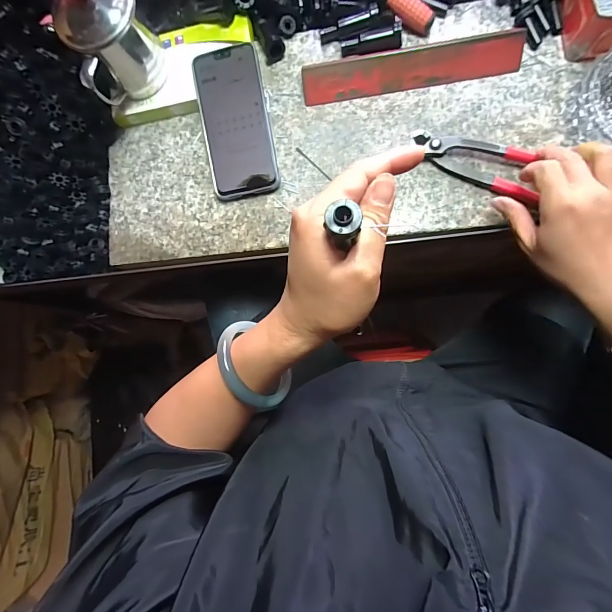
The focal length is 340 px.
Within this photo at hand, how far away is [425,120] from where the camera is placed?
14.82 inches

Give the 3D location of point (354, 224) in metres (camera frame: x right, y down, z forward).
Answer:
(0.024, -0.040, 0.170)

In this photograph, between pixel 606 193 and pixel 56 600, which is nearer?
pixel 56 600

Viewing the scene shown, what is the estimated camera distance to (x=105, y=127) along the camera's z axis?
0.417 meters

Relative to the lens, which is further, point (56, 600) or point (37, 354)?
point (37, 354)

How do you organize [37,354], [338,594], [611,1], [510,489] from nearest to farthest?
[338,594], [510,489], [611,1], [37,354]

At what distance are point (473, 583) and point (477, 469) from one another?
0.099 metres

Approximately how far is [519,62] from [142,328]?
2.951 feet

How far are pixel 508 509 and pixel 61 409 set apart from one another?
1355 millimetres

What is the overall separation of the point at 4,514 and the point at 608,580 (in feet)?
4.396

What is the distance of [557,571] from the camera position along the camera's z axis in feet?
0.643

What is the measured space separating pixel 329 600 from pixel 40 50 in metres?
0.594

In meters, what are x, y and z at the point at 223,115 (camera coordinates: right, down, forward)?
(-0.092, -0.212, 0.381)

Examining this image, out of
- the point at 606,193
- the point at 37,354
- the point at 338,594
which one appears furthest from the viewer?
the point at 37,354

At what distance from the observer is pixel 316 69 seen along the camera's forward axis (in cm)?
36.8

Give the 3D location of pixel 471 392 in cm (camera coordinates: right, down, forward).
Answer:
(21.3, 11.2, 44.0)

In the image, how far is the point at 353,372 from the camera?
416 mm

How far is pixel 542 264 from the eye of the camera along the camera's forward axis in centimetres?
30.6

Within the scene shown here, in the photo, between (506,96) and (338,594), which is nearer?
(338,594)

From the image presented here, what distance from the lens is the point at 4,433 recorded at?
3.182 feet

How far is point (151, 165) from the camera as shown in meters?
0.415

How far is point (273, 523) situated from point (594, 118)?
1.480 feet

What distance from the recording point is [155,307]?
2.791 ft
